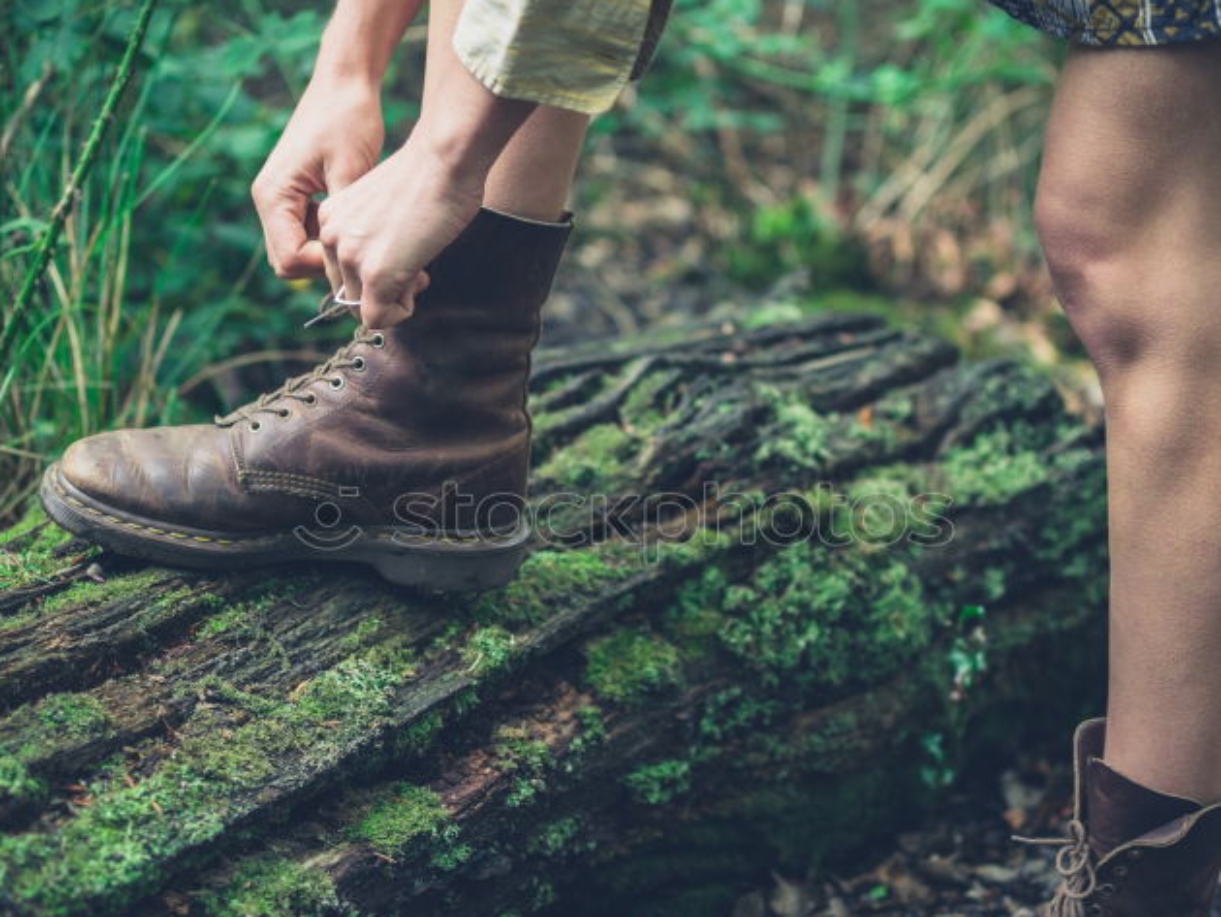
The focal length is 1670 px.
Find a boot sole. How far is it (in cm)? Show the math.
Position in the image: (287, 545)
Opposite edges: (47, 514), (516, 569)
Apparent size = sqrt((516 - 47)^2 + (569 - 514)^2) = 472 px
Physical size: about 28.0 cm
Distance from the camera = focal length * physical size / apparent size = 1670 * 28.0 / 472 = 99.1 cm
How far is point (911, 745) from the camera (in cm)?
119.3
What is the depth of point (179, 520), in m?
0.963
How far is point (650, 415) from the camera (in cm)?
121.8
